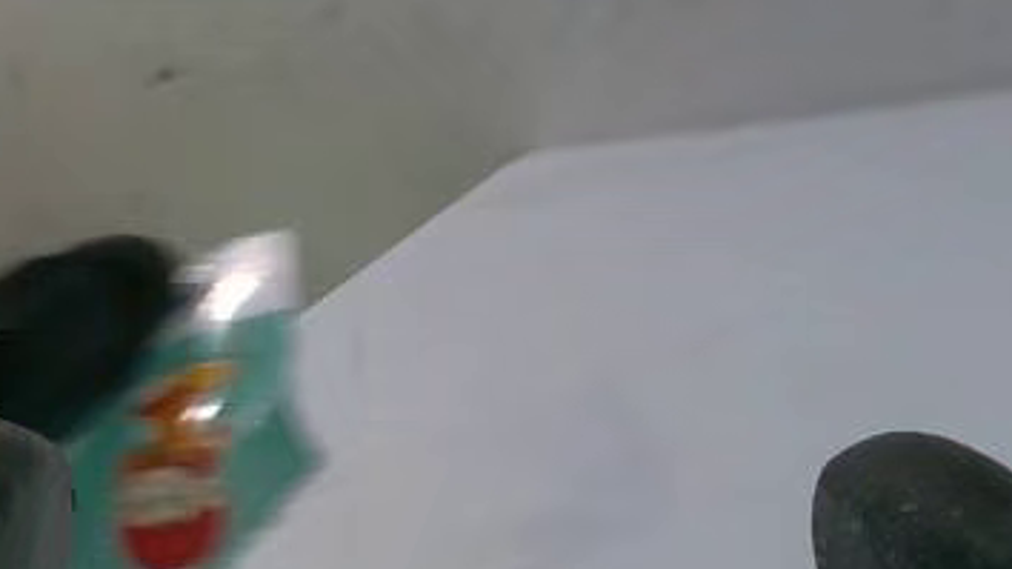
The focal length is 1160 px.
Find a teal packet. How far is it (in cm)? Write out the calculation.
Location: (187, 467)
Edge pixels: (111, 403), (273, 511)
Apparent size = sqrt((273 - 111)^2 + (511 - 403)^2) = 195 px
Actual size: about 3.7 cm
Depth = focal length * actual size / apparent size = 1160 * 3.7 / 195 = 22.0 cm
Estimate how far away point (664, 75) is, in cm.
80.1
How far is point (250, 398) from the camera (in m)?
0.216
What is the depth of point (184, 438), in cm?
21.0
